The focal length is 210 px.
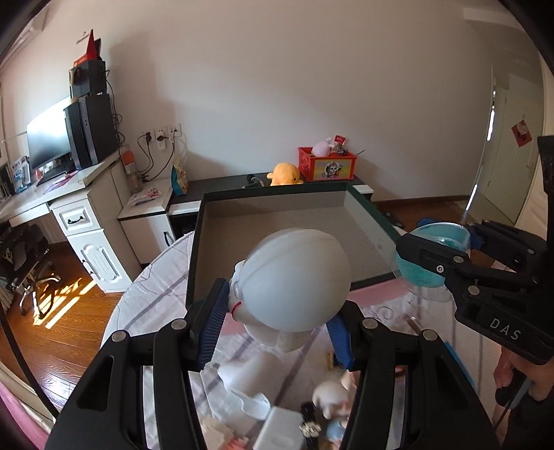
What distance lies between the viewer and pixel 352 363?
2.41 inches

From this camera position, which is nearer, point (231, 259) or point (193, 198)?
point (231, 259)

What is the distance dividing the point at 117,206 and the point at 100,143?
36.2 centimetres

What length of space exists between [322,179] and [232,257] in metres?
1.09

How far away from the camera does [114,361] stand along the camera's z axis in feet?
0.15

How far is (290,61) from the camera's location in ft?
3.26

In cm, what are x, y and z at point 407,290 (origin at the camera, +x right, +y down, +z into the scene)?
(18.7, 8.7, 24.3)

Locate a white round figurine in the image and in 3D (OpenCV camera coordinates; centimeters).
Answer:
[294,280], at (0.7, 1.7, 6.6)

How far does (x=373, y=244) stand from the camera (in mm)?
331

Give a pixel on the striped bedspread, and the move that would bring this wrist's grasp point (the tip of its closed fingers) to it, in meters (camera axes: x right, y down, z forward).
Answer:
(166, 287), offset (-0.147, 0.049, 0.132)

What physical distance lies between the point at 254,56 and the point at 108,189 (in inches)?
42.62

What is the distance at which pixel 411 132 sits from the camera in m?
1.41

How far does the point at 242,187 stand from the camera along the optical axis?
120.6cm

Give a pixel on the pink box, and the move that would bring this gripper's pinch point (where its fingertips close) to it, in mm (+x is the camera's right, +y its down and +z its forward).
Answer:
(277,221), offset (9, -46, 253)

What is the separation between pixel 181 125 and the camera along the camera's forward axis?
3.565ft

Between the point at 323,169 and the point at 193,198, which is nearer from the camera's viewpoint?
the point at 193,198

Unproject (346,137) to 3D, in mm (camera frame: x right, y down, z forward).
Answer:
(528, -637, 1356)

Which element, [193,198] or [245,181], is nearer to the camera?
[193,198]

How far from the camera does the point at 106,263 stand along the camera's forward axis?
880 mm

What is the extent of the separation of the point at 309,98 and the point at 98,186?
4.214 feet
